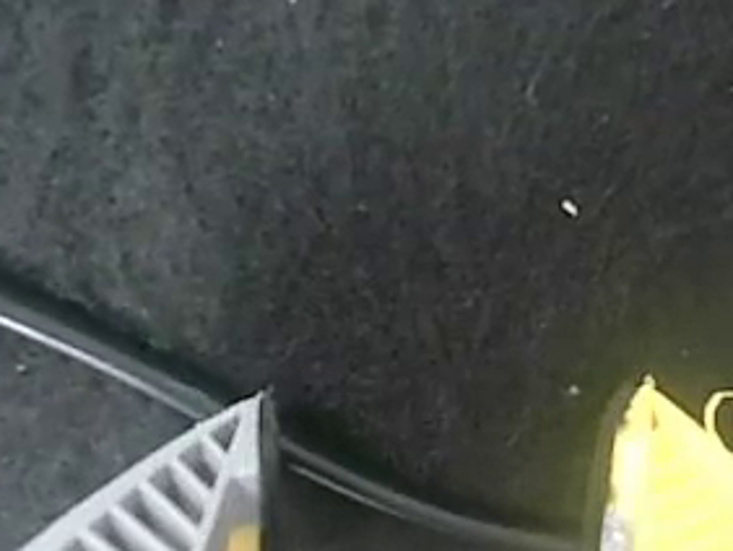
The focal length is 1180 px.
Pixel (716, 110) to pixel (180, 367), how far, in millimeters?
61 millimeters
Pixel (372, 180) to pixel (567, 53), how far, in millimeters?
23 millimeters
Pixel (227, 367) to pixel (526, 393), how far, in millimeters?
32 millimeters
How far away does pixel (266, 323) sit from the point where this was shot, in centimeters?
12.4 centimeters
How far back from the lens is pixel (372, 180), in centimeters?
12.1 centimeters
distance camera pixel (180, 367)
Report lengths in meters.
0.124 meters
